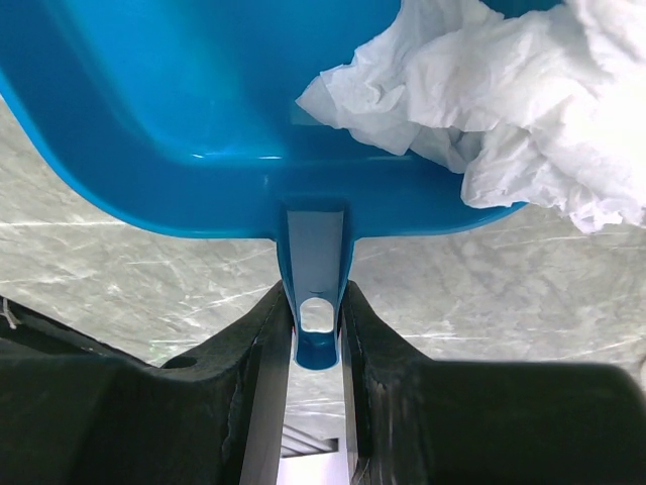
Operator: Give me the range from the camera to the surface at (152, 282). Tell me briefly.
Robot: The distance between the lens and the surface at (152, 282) is 166 millimeters.
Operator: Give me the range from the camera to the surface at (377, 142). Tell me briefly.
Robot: The distance between the lens and the surface at (377, 142) is 103 millimeters.
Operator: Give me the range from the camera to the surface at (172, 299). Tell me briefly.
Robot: The distance between the lens and the surface at (172, 299) is 177 millimeters.
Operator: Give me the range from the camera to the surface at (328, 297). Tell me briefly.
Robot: The distance between the lens and the surface at (328, 297) is 126 millimeters.
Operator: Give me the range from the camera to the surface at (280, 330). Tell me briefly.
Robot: The distance between the lens and the surface at (280, 330) is 113 millimeters.
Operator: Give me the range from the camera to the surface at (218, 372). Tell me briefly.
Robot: The distance between the lens and the surface at (218, 372) is 65 millimeters.
